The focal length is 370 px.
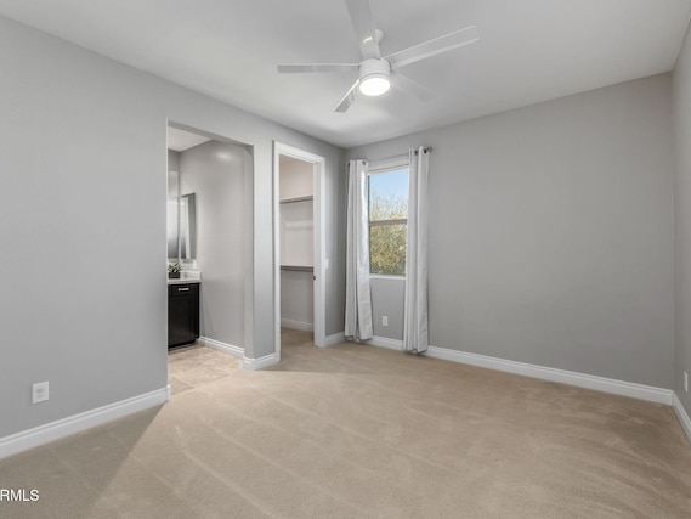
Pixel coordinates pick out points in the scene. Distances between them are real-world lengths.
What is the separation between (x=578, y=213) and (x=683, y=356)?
1.34m

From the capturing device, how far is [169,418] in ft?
8.78

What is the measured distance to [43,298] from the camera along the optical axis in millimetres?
2354

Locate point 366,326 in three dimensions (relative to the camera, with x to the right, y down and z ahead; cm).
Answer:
(26, 85, 475)

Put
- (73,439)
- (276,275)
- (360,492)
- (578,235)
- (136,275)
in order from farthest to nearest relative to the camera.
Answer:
(276,275)
(578,235)
(136,275)
(73,439)
(360,492)

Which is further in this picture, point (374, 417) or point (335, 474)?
point (374, 417)

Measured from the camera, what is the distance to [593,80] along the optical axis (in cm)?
310

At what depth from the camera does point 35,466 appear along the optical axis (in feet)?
6.85

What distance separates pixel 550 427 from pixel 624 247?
165cm

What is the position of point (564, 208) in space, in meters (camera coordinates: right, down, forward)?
(2.00, -0.47, 3.44)

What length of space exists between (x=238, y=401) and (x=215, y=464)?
34.6 inches

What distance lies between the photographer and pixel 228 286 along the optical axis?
4440 millimetres

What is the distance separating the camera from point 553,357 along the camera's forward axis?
3.51 m

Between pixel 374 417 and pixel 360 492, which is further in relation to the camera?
pixel 374 417

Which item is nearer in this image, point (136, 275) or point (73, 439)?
point (73, 439)

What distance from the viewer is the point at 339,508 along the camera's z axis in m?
1.77

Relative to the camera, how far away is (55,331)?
2407 millimetres

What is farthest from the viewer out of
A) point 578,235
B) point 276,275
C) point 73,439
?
point 276,275

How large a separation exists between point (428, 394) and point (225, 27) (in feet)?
10.2

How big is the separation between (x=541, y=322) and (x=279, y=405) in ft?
8.27

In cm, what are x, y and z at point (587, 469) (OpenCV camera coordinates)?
(135, 117, 210)

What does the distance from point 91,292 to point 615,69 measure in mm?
4219

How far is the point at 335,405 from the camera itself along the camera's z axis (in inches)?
115
